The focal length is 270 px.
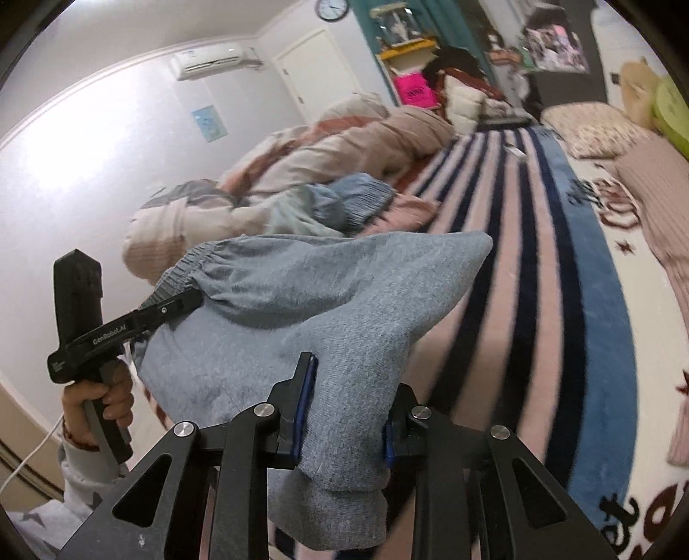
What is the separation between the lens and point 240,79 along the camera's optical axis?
2.206 m

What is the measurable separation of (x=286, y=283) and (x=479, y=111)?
1.896 metres

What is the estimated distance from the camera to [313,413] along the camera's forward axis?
0.082m

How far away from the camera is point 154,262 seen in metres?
0.568

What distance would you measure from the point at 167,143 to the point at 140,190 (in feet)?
1.731

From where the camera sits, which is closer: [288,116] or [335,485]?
[335,485]

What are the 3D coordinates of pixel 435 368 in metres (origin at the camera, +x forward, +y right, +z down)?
(0.255, 0.100, 0.078)

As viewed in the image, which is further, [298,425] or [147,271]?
[147,271]

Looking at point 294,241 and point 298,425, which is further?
point 294,241

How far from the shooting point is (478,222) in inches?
16.91

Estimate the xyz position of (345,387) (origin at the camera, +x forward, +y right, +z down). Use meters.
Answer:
(0.085, 0.002, 0.032)

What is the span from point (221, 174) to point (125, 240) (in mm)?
2123

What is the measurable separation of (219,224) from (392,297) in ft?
1.927

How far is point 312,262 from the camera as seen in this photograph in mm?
180

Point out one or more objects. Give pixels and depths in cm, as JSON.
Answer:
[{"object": "striped bed", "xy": [517, 267], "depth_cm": 30.5}]

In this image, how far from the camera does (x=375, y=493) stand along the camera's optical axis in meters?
0.074

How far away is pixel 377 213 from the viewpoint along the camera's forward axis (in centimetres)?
50.0

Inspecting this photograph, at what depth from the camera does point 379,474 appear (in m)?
0.074
